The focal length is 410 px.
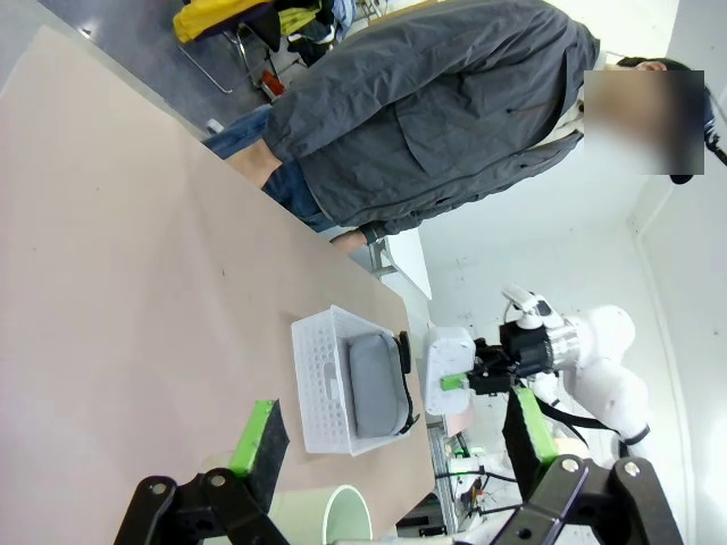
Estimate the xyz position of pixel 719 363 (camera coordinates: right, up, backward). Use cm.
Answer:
(240.0, -49.4, -207.3)

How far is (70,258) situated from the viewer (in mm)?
278

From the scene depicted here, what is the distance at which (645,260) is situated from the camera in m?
3.21

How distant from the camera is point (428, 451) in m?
1.14

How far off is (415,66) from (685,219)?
297.1 cm

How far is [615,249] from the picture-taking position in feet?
11.11

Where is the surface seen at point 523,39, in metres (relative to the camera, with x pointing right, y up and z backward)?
(0.243, 0.408, -0.542)

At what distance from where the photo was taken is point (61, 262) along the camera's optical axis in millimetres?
267

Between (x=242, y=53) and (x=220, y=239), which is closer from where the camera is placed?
(x=220, y=239)

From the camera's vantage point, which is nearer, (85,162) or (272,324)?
(85,162)

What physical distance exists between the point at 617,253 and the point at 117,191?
3963 mm

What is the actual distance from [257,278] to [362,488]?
1.372 ft

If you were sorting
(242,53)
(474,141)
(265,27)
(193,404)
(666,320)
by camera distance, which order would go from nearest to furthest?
(193,404) → (474,141) → (265,27) → (242,53) → (666,320)

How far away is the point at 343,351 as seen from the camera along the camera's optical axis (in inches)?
28.78

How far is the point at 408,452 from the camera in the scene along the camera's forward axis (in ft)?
3.18

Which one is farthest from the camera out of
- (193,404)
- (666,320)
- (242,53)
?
(666,320)

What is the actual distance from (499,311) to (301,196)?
319.6 cm

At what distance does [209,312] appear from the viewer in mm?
438

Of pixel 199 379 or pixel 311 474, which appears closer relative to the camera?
pixel 199 379

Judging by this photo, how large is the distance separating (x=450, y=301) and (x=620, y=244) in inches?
69.41

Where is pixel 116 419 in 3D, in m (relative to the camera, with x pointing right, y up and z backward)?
(-0.213, -0.106, -0.285)

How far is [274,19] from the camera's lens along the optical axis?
1961 mm

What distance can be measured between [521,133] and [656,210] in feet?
10.20
